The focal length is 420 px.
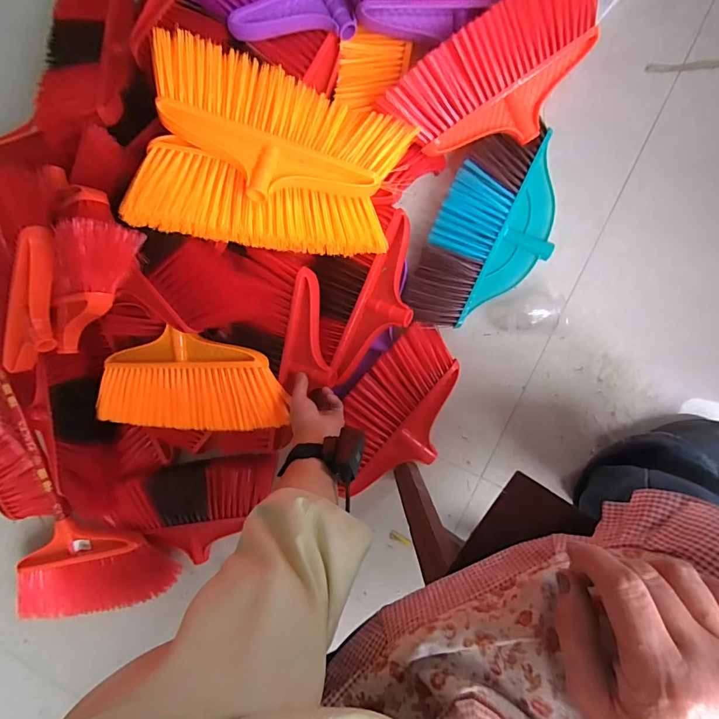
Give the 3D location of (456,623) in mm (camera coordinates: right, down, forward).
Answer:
(69, 186, 295)

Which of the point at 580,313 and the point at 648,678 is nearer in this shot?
the point at 648,678

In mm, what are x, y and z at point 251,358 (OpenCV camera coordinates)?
(-170, -2, 657)

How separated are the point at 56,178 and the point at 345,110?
453 mm

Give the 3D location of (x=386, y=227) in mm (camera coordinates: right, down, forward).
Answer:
(43, -214, 674)

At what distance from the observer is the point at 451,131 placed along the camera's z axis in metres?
0.634

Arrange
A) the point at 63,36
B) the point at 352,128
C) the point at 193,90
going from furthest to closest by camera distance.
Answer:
the point at 63,36, the point at 352,128, the point at 193,90

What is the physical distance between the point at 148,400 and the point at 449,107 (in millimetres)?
677

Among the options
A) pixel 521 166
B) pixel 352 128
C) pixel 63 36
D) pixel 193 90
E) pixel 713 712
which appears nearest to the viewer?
pixel 713 712

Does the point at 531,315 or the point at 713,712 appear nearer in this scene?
the point at 713,712

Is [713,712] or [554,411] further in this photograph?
[554,411]

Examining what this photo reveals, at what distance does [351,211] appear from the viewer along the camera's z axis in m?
0.634

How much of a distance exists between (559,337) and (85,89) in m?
0.983

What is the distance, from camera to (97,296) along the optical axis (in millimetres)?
585

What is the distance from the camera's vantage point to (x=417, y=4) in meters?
0.622

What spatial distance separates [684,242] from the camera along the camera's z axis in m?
0.711

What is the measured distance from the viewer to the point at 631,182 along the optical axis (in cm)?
69.9

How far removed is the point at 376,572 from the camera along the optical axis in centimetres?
75.9

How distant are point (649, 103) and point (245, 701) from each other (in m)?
0.938

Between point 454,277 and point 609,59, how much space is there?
0.460 meters

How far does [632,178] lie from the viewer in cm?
69.9

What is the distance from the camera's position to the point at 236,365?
66.7cm

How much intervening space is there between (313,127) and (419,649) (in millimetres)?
627
